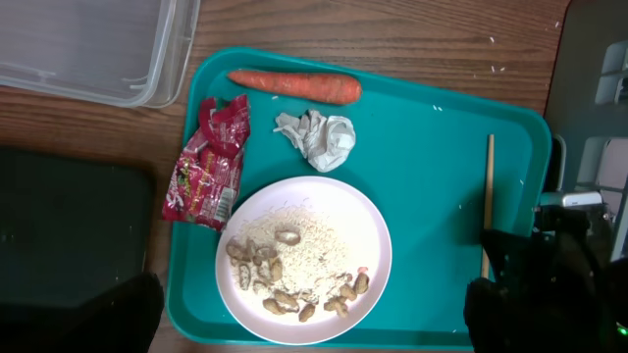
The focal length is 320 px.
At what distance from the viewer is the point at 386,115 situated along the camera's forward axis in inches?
13.69

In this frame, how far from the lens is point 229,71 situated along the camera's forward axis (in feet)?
1.012

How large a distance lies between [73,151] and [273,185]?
0.192m

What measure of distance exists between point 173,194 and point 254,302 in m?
0.144

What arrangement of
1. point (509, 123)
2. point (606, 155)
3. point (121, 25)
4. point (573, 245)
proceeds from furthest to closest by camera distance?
point (509, 123)
point (606, 155)
point (121, 25)
point (573, 245)

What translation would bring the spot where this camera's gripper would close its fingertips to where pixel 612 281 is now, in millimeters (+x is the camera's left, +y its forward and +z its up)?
(-194, 109, -34)

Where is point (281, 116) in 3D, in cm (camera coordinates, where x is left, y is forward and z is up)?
(3.4, 32.0, 6.1)

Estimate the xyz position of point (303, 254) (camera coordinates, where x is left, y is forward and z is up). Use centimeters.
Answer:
(1.2, 33.7, -8.2)

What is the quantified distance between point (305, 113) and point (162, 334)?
0.913ft

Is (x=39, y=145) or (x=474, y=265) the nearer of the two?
(x=39, y=145)

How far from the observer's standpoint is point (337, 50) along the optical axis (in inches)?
13.03

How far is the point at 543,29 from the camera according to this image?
37.1 cm

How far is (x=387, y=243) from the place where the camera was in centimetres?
35.0

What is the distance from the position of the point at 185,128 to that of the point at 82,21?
0.430 feet

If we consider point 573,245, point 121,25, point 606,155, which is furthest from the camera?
point 606,155

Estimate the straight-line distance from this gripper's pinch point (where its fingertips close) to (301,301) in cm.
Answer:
27.5

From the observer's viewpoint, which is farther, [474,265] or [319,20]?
[474,265]

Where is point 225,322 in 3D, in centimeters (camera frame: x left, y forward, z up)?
(9.8, 34.6, -15.8)

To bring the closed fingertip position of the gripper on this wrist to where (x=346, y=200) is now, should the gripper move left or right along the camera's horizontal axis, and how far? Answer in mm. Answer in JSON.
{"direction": "right", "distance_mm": 35}

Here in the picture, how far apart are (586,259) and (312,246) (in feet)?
0.793

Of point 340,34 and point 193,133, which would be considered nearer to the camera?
point 193,133

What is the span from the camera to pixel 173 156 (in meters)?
0.315

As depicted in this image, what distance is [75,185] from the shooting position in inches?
11.63

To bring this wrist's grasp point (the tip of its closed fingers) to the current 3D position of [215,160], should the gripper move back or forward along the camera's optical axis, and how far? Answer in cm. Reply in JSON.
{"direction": "forward", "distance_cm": 20.4}

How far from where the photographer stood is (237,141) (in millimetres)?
290

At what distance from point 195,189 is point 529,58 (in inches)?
15.88

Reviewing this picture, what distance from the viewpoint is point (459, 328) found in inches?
15.88
